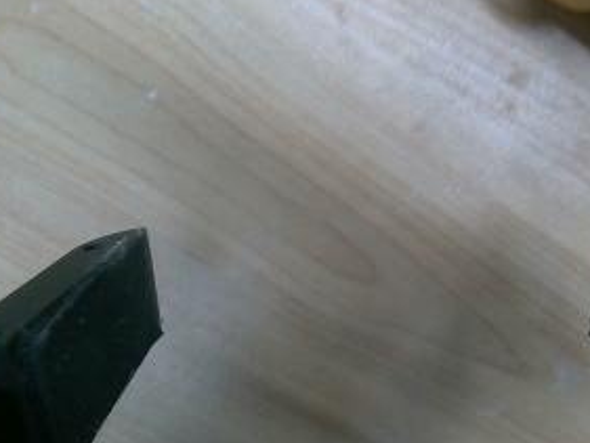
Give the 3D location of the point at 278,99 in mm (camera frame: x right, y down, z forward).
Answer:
(-4, -28, 108)

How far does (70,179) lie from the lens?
0.12 m

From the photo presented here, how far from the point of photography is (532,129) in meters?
0.10

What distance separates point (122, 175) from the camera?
11.4 centimetres

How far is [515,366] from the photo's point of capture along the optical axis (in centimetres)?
11.5

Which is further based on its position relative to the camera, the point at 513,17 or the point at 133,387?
the point at 133,387

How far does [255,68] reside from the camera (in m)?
0.11

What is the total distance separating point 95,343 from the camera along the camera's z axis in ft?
0.24

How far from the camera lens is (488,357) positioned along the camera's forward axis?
116 millimetres

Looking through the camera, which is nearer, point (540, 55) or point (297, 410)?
point (540, 55)

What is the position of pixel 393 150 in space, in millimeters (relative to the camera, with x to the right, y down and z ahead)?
(24, -17, 107)

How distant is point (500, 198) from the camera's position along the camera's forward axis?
0.11 meters

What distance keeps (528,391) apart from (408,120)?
0.262 ft

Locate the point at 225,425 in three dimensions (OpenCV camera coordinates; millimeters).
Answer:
(-18, 55, 126)

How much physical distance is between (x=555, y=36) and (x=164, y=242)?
105mm

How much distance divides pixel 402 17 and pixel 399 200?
4.2 centimetres

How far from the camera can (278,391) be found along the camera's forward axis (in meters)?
0.12

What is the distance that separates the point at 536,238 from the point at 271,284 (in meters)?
0.07

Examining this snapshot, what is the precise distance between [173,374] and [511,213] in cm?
9.7

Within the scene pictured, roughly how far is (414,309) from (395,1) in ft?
0.24
